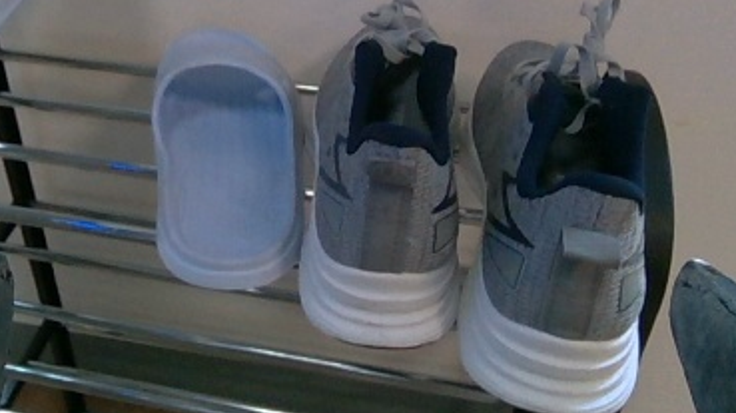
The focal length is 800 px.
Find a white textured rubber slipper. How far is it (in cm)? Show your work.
Position in the image: (226, 118)
Edge pixels: (157, 161), (297, 156)
Apparent span = √((297 − 157)² + (161 − 156)²) = 140 px
Actual span ≈ 8.2 cm
Depth = focal length × actual span ÷ apparent span = 800 × 8.2 ÷ 140 = 46.9 cm
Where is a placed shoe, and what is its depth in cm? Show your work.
Position in the image: (381, 258)
Edge pixels: (318, 169), (451, 169)
Apparent span = 451 − 318 = 133 px
Actual span ≈ 6.6 cm
Depth = focal length × actual span ÷ apparent span = 800 × 6.6 ÷ 133 = 39.7 cm
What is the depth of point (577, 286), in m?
0.325
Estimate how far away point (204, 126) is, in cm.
47.3
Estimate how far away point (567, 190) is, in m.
0.339
